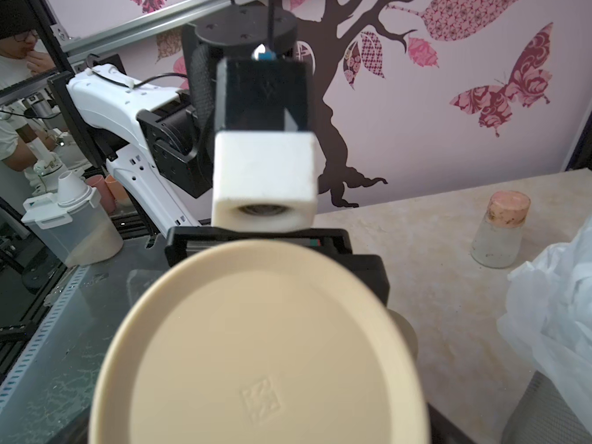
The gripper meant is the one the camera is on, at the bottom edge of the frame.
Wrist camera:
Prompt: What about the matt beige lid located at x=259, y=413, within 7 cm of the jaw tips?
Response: Yes.

